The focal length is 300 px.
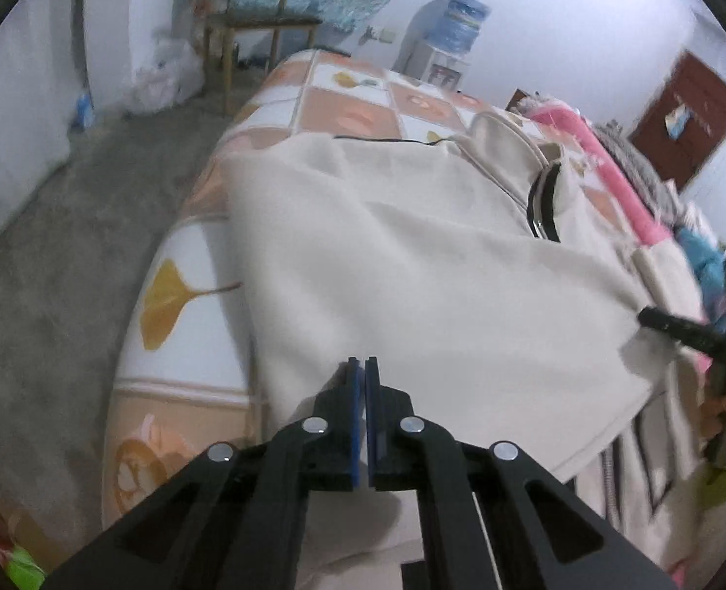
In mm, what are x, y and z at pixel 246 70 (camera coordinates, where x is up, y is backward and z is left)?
(1239, -1227, 638)

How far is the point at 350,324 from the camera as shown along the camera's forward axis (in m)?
0.131

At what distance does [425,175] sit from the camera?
0.684 ft

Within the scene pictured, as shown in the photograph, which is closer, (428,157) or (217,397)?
(217,397)

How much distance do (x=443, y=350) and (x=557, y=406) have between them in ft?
0.299

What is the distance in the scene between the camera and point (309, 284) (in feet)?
0.426

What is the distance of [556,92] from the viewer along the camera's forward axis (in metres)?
1.482

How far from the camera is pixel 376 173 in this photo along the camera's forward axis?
19.1 cm

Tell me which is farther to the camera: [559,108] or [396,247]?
[559,108]

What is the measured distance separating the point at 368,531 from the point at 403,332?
0.293 feet

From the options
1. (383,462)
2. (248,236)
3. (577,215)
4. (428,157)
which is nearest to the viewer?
(383,462)

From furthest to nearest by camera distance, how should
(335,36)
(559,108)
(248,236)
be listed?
1. (335,36)
2. (559,108)
3. (248,236)

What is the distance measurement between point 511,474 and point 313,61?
43.3 centimetres

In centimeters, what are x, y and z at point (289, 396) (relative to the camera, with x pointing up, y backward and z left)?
(-3.9, -11.0, 2.8)

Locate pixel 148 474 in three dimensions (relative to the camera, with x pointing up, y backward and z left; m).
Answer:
(-0.075, -0.085, 0.089)

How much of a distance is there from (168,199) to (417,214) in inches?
33.32

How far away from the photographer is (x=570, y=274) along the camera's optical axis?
0.204m

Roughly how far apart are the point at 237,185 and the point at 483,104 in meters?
0.462

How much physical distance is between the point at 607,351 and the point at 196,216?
1.017 ft

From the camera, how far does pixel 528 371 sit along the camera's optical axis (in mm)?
153

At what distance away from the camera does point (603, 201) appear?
1.191 feet

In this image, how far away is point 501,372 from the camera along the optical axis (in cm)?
14.7

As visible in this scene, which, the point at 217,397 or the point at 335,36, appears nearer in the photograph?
the point at 217,397
